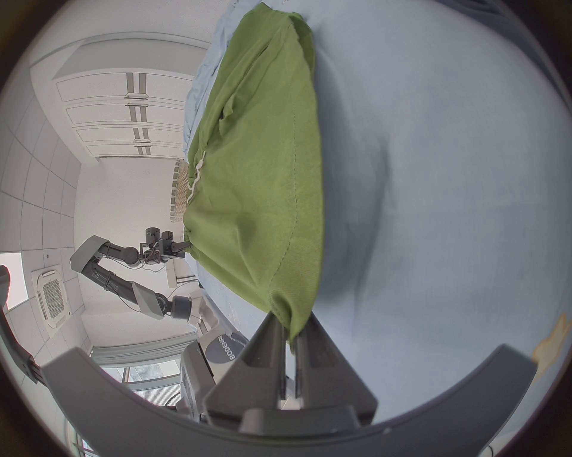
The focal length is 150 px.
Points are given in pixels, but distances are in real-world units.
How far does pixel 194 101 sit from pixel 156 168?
8.839 ft

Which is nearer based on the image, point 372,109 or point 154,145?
point 372,109

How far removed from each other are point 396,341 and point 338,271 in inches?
1.94

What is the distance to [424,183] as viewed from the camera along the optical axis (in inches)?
1.93

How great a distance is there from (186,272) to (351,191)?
3.89 metres

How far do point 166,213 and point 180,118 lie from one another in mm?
2111

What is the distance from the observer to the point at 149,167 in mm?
2273

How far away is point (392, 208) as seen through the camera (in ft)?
0.20

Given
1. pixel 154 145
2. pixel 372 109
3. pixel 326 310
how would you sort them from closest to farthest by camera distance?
pixel 372 109 → pixel 326 310 → pixel 154 145

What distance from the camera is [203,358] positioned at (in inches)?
7.75

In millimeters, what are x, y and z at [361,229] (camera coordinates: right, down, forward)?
(39, 0, 73)

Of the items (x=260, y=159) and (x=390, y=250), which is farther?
(x=260, y=159)

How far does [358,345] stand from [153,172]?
3676mm

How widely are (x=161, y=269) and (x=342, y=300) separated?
3.91m

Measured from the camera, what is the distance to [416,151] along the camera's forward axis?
0.162 ft

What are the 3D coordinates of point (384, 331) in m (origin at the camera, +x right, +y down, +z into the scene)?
(0.051, 0.052, 0.061)

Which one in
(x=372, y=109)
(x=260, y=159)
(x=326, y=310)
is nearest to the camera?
(x=372, y=109)

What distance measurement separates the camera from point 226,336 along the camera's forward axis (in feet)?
0.83

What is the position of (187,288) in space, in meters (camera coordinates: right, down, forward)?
(-2.253, 1.359, 3.082)

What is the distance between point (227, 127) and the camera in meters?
0.19

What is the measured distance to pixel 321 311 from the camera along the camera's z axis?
0.10m

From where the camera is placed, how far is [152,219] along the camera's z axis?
2543 millimetres

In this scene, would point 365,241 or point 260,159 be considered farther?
point 260,159
